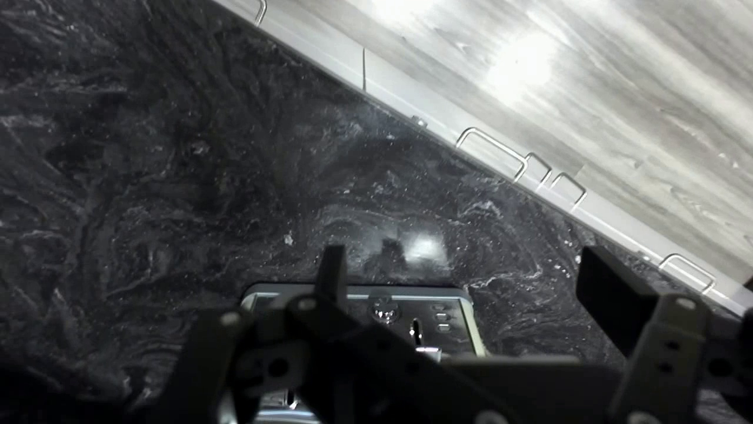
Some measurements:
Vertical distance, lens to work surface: 442 millimetres
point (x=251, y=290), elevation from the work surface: 15 millimetres
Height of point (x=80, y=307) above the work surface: 0 millimetres
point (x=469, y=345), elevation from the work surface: 99 millimetres
